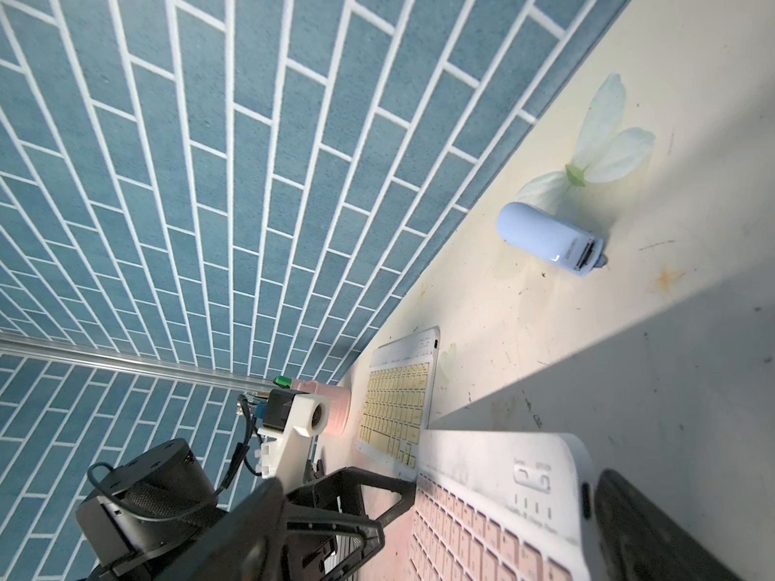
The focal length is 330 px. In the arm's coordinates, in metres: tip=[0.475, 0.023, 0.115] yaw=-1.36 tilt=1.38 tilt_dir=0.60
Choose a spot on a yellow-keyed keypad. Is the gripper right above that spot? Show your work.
Yellow-keyed keypad: pixel (395, 403)
Spot straight below the gripper: (555, 502)
Offset right in the picture ≈ -0.286 m
Offset up in the picture ≈ 0.147 m
Picture right, in the arm's axes = (cos(yaw), sin(yaw)) = (cos(-1.36), sin(-1.36)) = (0.209, -0.978)
Picture up, in the arm's axes = (-sin(yaw), cos(yaw)) = (0.978, 0.209)
Move = offset right * picture right + offset up * picture up = -0.286 * (0.209, -0.978) + 0.147 * (0.978, 0.209) = (0.084, 0.310) m
New position = tip + move = (0.475, 0.023) + (0.084, 0.310) = (0.559, 0.333) m
Length of the move = sqrt(0.084^2 + 0.310^2) = 0.321 m
Lined up (within 0.02 m)? 0.321 >= 0.02, so no
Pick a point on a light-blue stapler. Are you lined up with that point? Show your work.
Light-blue stapler: pixel (547, 238)
Spot straight below the gripper: (555, 502)
Offset right in the picture ≈ 0.014 m (measured parallel to the ground, though from here the point appears left of the landing spot)
Offset up in the picture ≈ 0.123 m
Picture right, in the arm's axes = (cos(yaw), sin(yaw)) = (cos(-1.36), sin(-1.36)) = (0.209, -0.978)
Picture up, in the arm's axes = (-sin(yaw), cos(yaw)) = (0.978, 0.209)
Move = offset right * picture right + offset up * picture up = 0.014 * (0.209, -0.978) + 0.123 * (0.978, 0.209) = (0.123, 0.012) m
New position = tip + move = (0.475, 0.023) + (0.123, 0.012) = (0.598, 0.035) m
Length of the move = sqrt(0.123^2 + 0.012^2) = 0.124 m
Lined up (within 0.02 m)? 0.124 >= 0.02, so no
